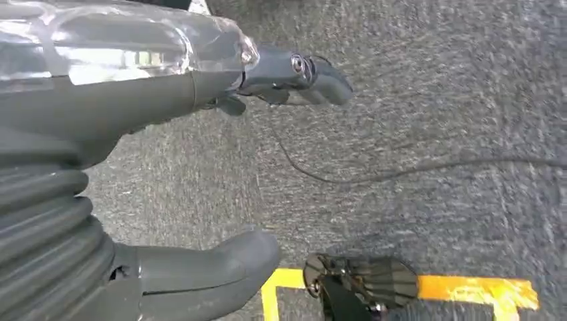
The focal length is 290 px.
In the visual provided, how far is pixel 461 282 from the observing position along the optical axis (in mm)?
411

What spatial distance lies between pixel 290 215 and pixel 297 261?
0.296ft

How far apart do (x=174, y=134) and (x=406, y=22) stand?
55.7 centimetres

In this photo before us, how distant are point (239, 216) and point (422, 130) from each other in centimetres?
39.4

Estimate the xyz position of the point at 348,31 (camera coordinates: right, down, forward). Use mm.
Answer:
(96, -221, 472)

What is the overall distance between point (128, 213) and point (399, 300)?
2.473ft

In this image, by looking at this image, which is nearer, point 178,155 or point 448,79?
point 448,79

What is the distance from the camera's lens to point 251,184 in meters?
0.59

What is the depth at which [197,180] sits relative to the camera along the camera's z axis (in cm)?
67.5

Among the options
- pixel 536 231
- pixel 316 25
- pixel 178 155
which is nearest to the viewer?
pixel 536 231

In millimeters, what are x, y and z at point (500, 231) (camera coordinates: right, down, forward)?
(283, 89, 385)

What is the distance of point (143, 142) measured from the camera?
774 millimetres

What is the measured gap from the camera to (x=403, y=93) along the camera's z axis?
436 mm

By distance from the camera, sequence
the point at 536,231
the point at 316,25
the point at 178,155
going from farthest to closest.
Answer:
the point at 178,155 → the point at 316,25 → the point at 536,231

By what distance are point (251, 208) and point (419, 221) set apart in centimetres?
32.2

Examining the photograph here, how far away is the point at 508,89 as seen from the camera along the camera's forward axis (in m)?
0.37

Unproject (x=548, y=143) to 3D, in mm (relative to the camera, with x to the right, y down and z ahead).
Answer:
(320, -28, 354)

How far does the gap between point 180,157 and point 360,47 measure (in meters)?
0.48

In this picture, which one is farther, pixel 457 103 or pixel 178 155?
pixel 178 155

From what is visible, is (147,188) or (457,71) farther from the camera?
(147,188)

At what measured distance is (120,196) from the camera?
85.0cm

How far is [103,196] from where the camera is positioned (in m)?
0.91

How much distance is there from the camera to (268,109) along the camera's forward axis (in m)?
0.56
